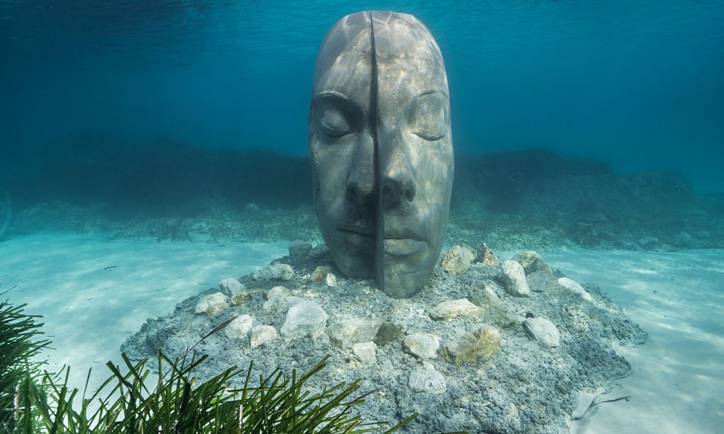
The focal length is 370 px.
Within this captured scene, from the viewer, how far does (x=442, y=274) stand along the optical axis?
5.01 m

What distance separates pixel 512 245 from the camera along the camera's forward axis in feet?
30.4

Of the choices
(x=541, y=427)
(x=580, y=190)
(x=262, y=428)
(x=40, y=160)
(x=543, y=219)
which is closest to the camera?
(x=262, y=428)

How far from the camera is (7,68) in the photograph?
31875 millimetres

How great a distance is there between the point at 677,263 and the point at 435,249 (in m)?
6.53

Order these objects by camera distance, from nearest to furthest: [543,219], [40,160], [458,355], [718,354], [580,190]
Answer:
[458,355] < [718,354] < [543,219] < [580,190] < [40,160]

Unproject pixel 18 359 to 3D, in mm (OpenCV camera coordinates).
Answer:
(-1816, 756, 1955)

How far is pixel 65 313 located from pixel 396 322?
484cm

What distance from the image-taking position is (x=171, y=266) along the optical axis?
7723 mm

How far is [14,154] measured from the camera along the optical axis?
1261 inches

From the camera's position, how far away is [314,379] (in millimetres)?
3064

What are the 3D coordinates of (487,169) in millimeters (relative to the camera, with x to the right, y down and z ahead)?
(6037, -2266, 17750)

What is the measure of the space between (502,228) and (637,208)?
9.07 meters

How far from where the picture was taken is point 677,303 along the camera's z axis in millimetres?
5371

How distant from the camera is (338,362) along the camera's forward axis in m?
3.26

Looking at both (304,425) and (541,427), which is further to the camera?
(541,427)

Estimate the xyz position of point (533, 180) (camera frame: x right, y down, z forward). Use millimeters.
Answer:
(8061, -1703, 17406)

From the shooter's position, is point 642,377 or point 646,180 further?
point 646,180

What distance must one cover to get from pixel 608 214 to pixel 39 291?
15992mm

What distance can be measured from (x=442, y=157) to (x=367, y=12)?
2140 mm

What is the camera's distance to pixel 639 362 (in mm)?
3672

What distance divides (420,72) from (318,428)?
3816 millimetres
